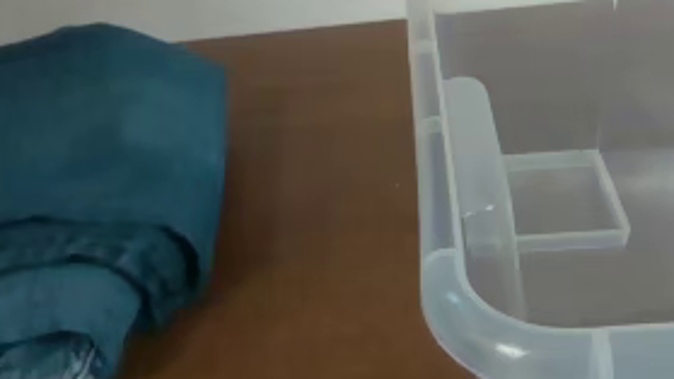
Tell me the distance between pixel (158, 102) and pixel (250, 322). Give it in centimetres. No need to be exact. Looks like 14 cm.
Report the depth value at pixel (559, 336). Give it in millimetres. I'd estimate 177 mm.
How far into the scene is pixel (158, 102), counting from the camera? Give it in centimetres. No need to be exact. Roughly 42 cm.
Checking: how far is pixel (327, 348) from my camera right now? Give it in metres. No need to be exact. It's roughly 0.34 m from the lens.
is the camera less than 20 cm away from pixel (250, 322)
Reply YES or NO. NO.
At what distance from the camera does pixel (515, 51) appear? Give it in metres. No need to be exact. 0.39 m, roughly.
